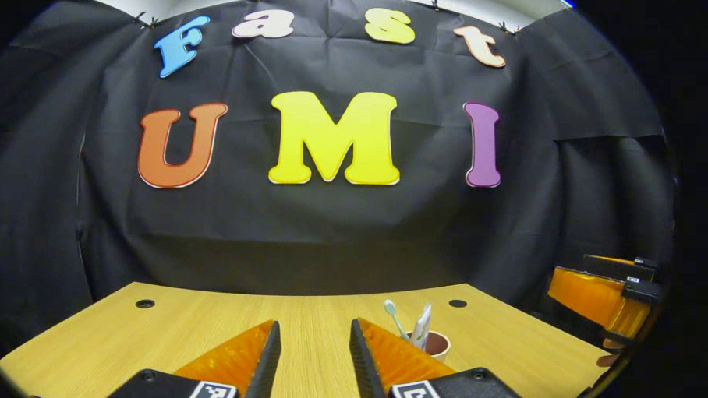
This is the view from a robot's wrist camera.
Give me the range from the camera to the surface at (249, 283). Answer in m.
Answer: 0.563 m
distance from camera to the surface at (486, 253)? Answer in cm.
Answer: 66.6 cm
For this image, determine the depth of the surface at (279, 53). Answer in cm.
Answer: 54.6 cm
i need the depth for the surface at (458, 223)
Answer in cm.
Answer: 64.4 cm
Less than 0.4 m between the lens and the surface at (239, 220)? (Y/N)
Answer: N
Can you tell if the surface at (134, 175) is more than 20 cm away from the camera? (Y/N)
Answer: Y
